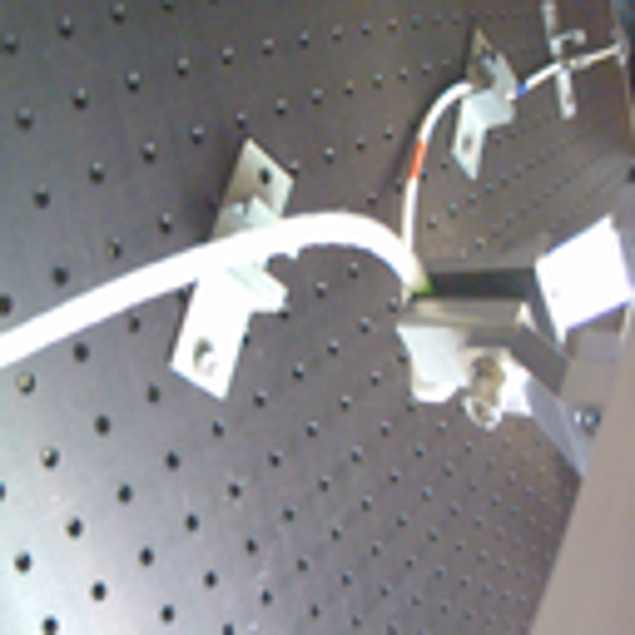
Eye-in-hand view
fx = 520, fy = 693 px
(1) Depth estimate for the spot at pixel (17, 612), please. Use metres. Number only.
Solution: 0.174
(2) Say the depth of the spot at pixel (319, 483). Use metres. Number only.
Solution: 0.273
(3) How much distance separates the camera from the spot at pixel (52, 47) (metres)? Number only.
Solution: 0.184
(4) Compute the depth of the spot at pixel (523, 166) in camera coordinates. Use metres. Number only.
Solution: 0.398
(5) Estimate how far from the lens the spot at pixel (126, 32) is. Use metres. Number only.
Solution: 0.203
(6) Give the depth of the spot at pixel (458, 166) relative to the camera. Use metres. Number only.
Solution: 0.342
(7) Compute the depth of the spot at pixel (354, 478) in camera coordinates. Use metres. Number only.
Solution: 0.283
